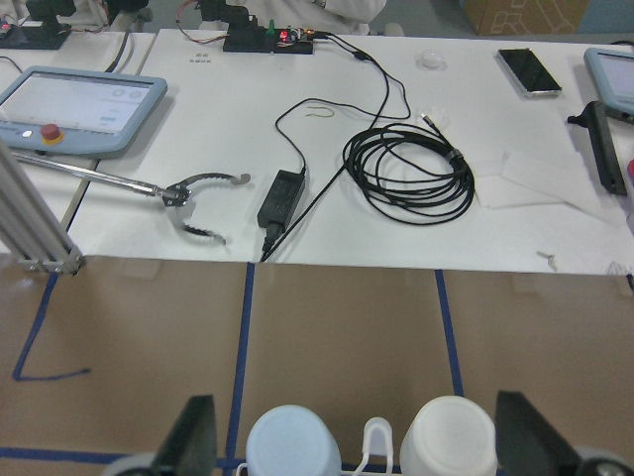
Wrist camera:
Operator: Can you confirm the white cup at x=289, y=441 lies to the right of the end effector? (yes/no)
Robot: No.
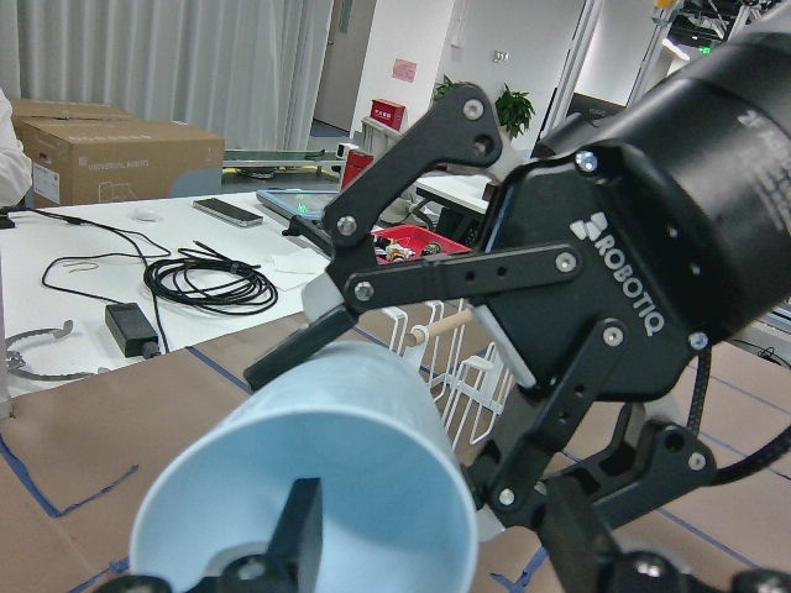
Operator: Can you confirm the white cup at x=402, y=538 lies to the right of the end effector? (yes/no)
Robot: No.
